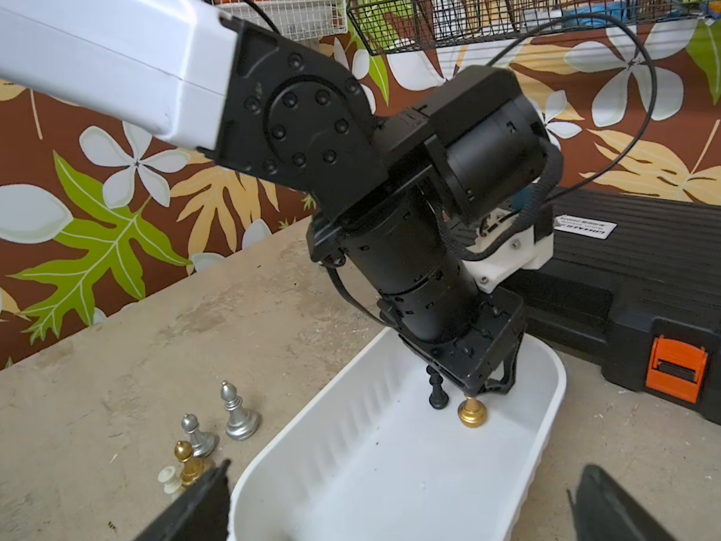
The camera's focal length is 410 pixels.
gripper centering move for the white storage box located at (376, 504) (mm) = left: 19, down: 203
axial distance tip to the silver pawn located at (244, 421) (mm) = 210
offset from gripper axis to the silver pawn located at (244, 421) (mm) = left: 147, down: 206
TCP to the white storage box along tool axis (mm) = 133
